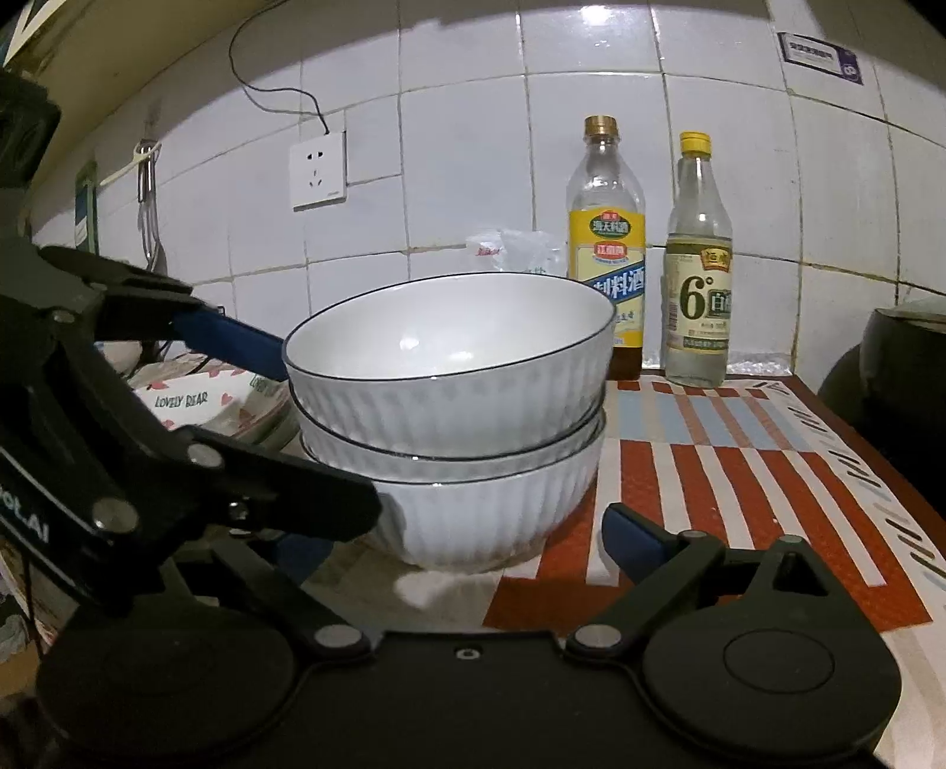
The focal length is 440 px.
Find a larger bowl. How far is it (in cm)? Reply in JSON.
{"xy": [399, 385], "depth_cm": 10.8}
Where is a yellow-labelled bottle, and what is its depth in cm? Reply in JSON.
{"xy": [606, 196], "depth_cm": 36.1}
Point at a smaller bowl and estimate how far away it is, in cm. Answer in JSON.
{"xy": [343, 455], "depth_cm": 12.6}
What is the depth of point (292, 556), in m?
0.106
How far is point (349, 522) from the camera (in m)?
0.105
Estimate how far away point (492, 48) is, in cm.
37.9
